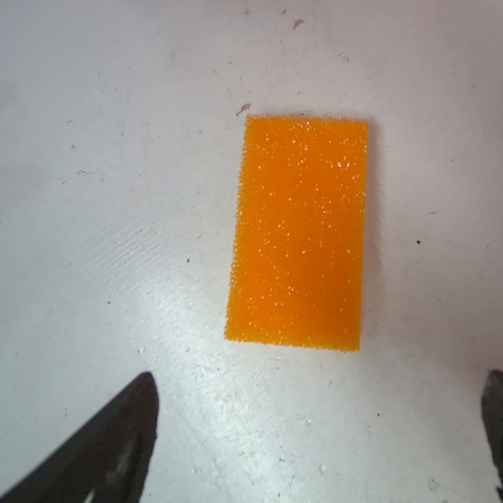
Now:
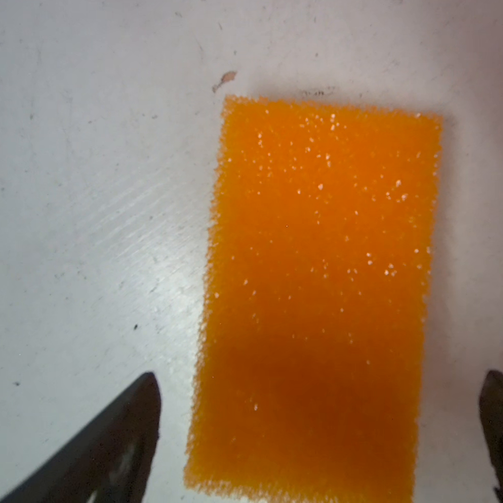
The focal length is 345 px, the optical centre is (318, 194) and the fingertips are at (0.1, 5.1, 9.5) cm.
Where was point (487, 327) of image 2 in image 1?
[406, 247]
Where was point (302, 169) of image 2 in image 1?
[291, 153]
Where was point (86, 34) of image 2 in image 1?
[158, 84]
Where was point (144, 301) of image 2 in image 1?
[194, 244]
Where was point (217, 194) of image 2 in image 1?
[243, 168]
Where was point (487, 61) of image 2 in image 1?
[398, 93]
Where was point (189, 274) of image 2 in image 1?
[223, 224]
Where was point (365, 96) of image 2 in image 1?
[328, 114]
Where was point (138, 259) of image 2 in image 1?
[190, 218]
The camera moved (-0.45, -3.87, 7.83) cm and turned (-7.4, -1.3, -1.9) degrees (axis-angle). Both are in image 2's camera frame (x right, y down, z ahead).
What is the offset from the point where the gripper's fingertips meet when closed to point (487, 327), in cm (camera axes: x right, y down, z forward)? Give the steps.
Same point in image 1: (406, 247)
Lens distortion: small
With the camera's turn undone = (406, 247) rotated by (7.4, 1.3, 1.9) degrees = (412, 205)
Parallax in y = 205 - 327 = -122 px
Pixels from centre = 205 - 194 = 11 px
Depth = (focal length × move down - pixels from centre × move ahead) / parallax = (345 × (-3.87) - 11 × 7.83) / (-122) = (-1335.15 - 86.13) / (-122) = -1421.28 / (-122) = 11.6 cm
Right of the camera ≈ 5.8 cm
Down from the camera ≈ 4.2 cm
From the fingertips = (right, down, depth) - fingertips = (5.8, 4.2, 11.6) - (0.1, 5.1, 9.5) = (5.7, -0.9, 2.1) cm
Between the fingers? no
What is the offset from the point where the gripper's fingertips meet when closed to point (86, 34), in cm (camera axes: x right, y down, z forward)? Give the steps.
Same point in image 1: (158, 84)
Lens distortion: small
With the camera's turn undone = (158, 84) rotated by (7.4, 1.3, 1.9) degrees = (164, 28)
Parallax in x = 164 - 86 = 78 px
Pixels from centre = 164 - 318 = -154 px
Depth = (focal length × move right - pixels from centre × move ahead) / parallax = (345 × (-0.45) - (-154) × 7.83) / 78 = (-155.25 - (-1205.82)) / 78 = 1050.57 / 78 = 13.5 cm
Right of the camera ≈ -9.0 cm
Down from the camera ≈ -5.9 cm
From the fingertips = (right, down, depth) - fingertips = (-9.0, -5.9, 13.5) - (0.1, 5.1, 9.5) = (-9.1, -11.0, 4.0) cm
Between the fingers? no
